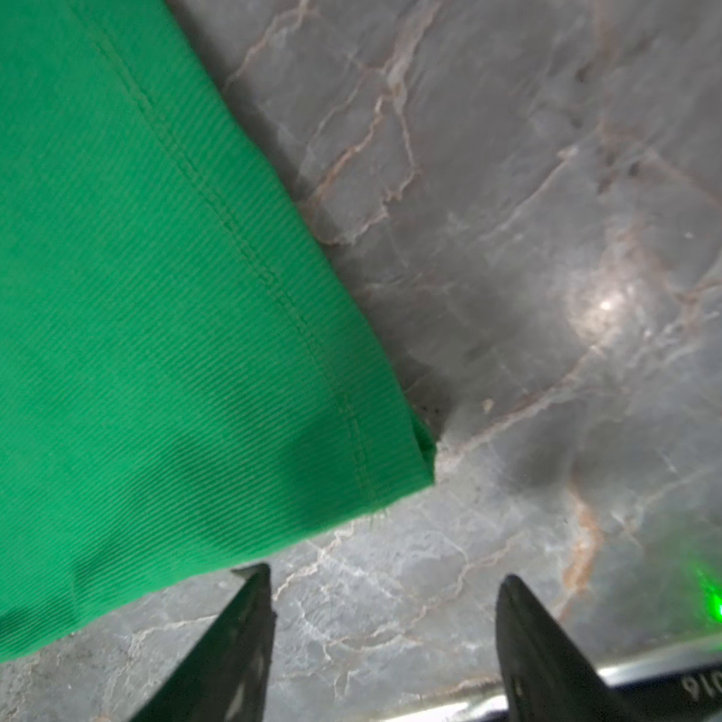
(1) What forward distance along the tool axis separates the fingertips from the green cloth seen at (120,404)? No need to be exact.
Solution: The green cloth seen at (120,404): 2 in.
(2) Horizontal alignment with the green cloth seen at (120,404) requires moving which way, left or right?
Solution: Pretty sure it's left.
